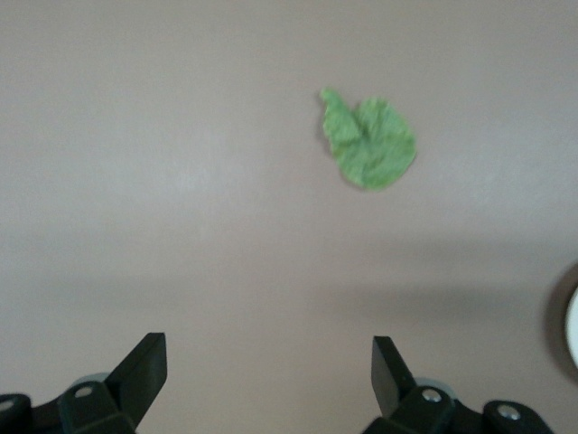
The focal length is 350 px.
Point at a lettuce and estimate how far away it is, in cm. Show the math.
Position in the image: (368, 139)
Endpoints: (329, 150), (399, 116)
Span in pixels = √((399 − 329)² + (150 − 116)²) = 78 px
Actual span ≈ 10.1 cm
Distance = focal length × actual span ÷ span in pixels = 350 × 10.1 ÷ 78 = 45.3 cm
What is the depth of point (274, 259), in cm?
47.8
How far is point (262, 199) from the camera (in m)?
0.474
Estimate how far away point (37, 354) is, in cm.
50.3
